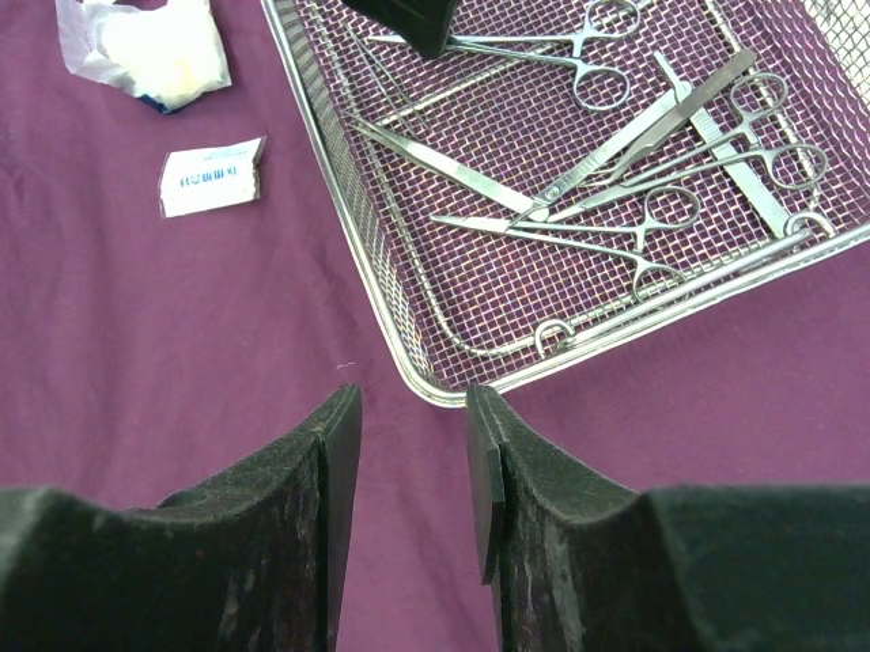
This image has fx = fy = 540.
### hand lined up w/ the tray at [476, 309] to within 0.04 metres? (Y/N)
N.

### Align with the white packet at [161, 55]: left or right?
Left, I think.

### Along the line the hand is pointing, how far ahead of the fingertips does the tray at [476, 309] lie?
It's 11.4 centimetres.

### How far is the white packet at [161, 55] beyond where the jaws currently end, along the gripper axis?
Looks like 26.1 centimetres.

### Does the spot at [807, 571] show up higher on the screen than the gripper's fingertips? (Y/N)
N.

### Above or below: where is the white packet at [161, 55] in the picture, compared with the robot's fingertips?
In the picture, the white packet at [161, 55] is above the robot's fingertips.

